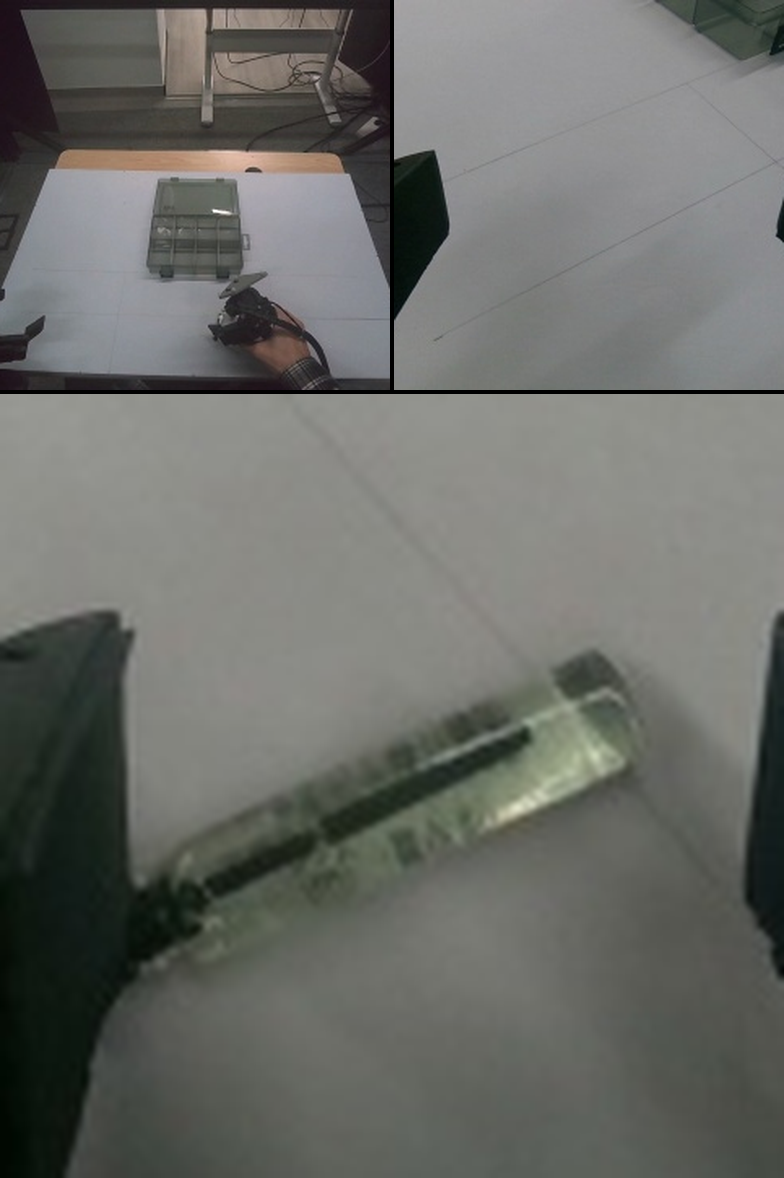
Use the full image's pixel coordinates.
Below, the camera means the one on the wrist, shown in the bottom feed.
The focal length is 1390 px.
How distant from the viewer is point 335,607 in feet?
0.42

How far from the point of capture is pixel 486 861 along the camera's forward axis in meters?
0.12

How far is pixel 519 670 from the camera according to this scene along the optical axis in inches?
4.94

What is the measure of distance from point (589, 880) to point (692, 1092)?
19 millimetres

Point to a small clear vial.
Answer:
(392,817)

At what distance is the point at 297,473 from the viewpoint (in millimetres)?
130

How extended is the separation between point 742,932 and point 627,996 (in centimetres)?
1.1

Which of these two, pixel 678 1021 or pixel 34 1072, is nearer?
pixel 34 1072

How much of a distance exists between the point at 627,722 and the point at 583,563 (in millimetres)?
16

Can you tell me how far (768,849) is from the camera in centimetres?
9.7

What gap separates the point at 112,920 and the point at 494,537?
55mm

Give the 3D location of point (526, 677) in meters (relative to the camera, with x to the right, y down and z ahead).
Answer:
(0.012, -0.010, 0.124)

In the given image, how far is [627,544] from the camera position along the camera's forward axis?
12.7 centimetres

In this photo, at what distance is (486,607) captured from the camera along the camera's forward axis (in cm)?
12.6

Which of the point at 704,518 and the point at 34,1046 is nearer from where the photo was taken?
the point at 34,1046

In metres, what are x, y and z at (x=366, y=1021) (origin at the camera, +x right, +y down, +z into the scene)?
(-0.002, 0.020, 0.121)

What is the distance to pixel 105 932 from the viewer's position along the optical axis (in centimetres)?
9.0
